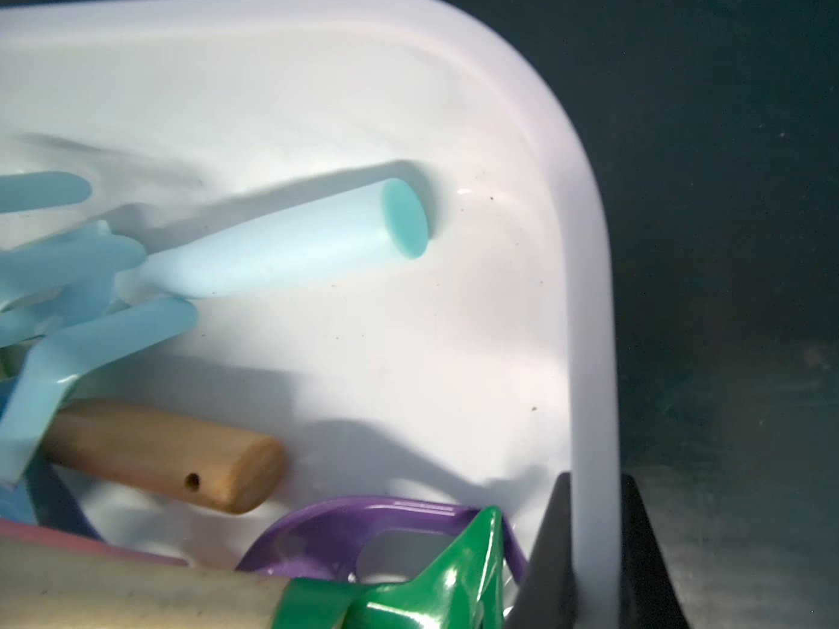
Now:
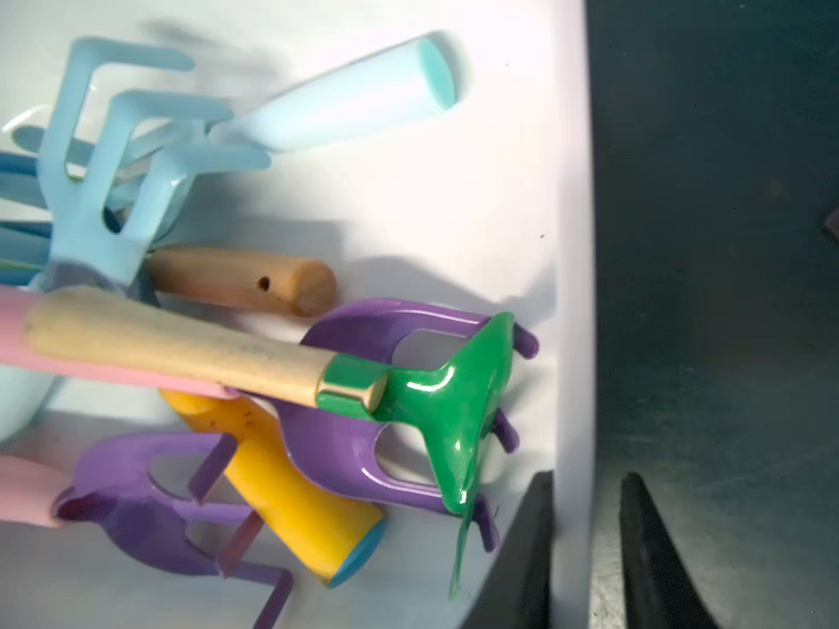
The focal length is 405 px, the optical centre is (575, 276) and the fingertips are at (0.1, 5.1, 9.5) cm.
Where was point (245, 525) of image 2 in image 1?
out of view
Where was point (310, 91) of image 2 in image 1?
[246, 230]
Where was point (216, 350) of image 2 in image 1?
[127, 613]
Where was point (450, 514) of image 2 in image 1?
out of view
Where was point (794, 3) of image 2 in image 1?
out of view
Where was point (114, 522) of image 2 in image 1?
out of view
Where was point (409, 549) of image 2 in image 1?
out of view
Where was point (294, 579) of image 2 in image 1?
out of view
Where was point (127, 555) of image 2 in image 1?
out of view
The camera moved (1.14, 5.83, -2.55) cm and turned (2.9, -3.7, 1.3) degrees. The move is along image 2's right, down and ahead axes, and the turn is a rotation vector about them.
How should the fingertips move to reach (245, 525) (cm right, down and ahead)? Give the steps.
Match in image 1: out of view, so can't triangulate
Estimated depth ≈ 13.7 cm
Right of the camera ≈ -11.2 cm
Down from the camera ≈ 7.9 cm
Offset = (right, down, depth) − fingertips = (-11.2, 7.9, 13.7) − (0.1, 5.1, 9.5) = (-11.3, 2.8, 4.2) cm
Is that point where the fingertips would close? no
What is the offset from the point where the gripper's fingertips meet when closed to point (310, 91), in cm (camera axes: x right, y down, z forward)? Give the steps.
Match in image 1: (246, 230)
Lens distortion: small
Corrected for the turn = (246, 230) rotated by (-2.9, 3.7, -1.3) degrees = (288, 259)
Parallax in y = 259 − 91 = 168 px
Pixels from centre = 259 − 276 = -17 px
Depth = (focal length × move down − pixels from centre × move ahead) / parallax = (405 × 5.83 − (-17) × (-2.55)) / 168 = (2361.15 − 43.35) / 168 = 2317.8 / 168 = 13.8 cm
Right of the camera ≈ -9.1 cm
Down from the camera ≈ -5.9 cm
Offset = (right, down, depth) − fingertips = (-9.1, -5.9, 13.8) − (0.1, 5.1, 9.5) = (-9.2, -11.0, 4.3) cm
Is that point where the fingertips would close? no
